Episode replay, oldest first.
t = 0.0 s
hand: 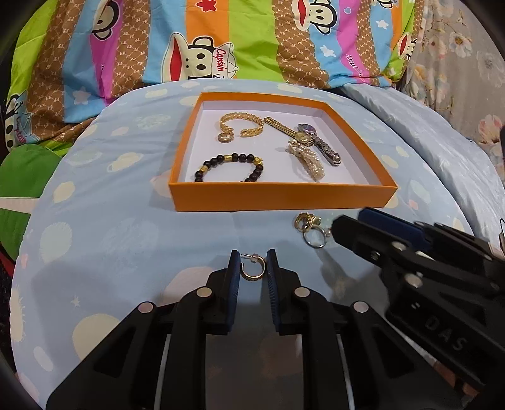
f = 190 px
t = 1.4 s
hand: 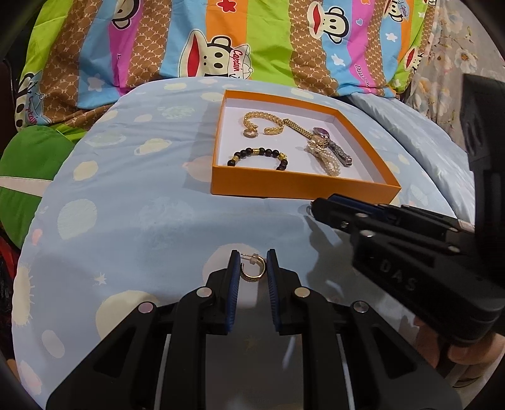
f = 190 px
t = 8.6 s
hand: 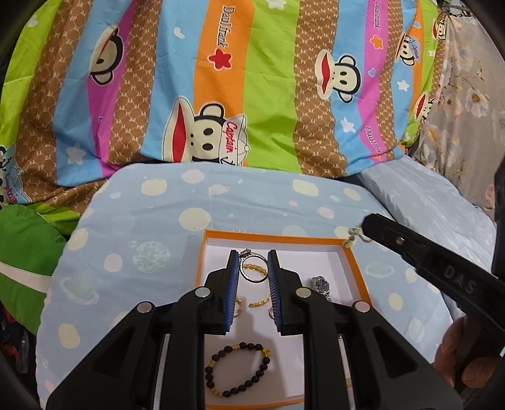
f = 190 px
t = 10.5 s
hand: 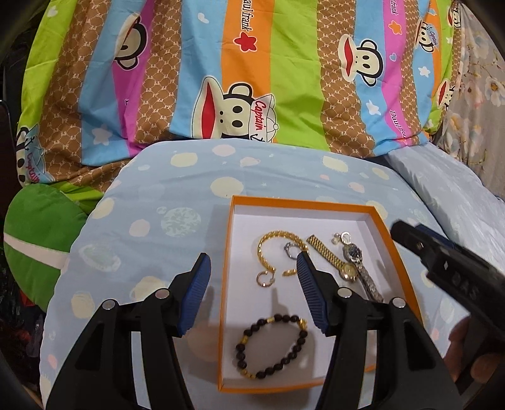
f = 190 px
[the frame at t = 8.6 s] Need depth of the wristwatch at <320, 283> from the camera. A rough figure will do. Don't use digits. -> Two hundred twenty-eight millimetres
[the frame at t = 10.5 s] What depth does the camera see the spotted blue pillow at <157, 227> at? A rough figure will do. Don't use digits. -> Two hundred twenty-two millimetres
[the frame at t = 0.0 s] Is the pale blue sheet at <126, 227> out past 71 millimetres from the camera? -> Yes
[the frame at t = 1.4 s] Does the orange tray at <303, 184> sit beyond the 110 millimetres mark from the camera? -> Yes
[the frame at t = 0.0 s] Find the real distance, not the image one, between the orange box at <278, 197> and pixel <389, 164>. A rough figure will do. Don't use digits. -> Two hundred twenty-four millimetres
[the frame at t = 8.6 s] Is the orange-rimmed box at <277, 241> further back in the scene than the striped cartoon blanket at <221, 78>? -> No
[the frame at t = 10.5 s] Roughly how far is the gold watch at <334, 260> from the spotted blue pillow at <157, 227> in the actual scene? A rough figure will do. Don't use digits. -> Two hundred nineteen millimetres
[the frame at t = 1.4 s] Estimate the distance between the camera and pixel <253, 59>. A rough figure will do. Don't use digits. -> Four hundred sixty-five millimetres
